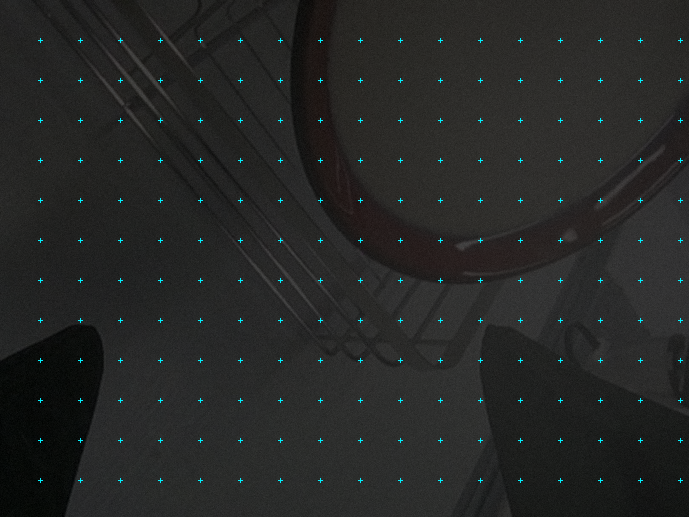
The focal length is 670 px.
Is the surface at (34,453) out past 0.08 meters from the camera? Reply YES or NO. YES
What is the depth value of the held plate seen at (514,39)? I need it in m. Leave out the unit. 0.234
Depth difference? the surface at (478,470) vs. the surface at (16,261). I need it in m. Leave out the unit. 0.195
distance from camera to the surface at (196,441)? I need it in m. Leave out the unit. 0.369
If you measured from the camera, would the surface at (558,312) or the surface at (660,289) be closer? surface at (558,312)
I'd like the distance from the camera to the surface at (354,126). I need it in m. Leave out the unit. 0.222
